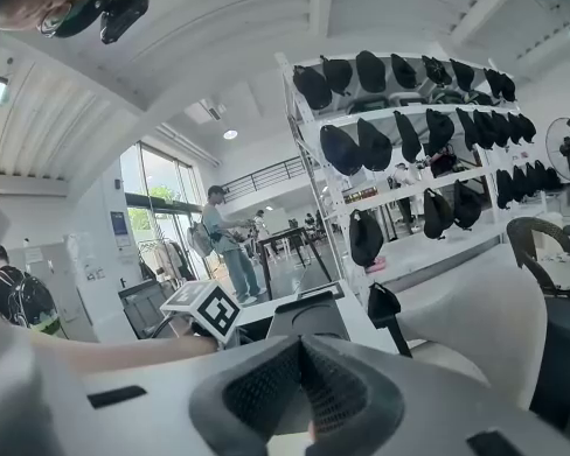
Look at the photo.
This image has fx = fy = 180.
Which is the closer of the two, point x=328, y=304 or point x=155, y=231? Answer in JSON. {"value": "point x=328, y=304"}
Estimate how far from the lens point x=271, y=142 is. In m, please. Answer in JSON. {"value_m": 5.94}
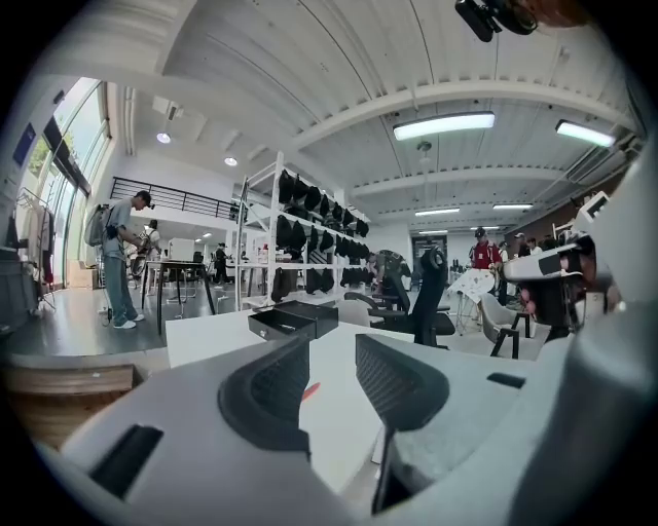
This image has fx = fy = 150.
Which is the closer of the two, point x=222, y=307 or point x=432, y=310? Answer in JSON. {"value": "point x=432, y=310"}
Estimate how far from the lens point x=395, y=229 is. In m, please. Answer in JSON. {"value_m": 4.67}
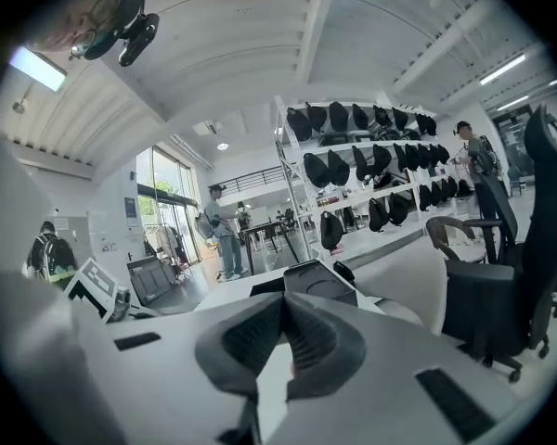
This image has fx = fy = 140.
Which is the closer of the two, point x=203, y=148 or point x=161, y=151? Answer in JSON. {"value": "point x=161, y=151"}
Estimate how far from the lens point x=390, y=222 is. In m, please. Answer in JSON. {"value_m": 0.97}
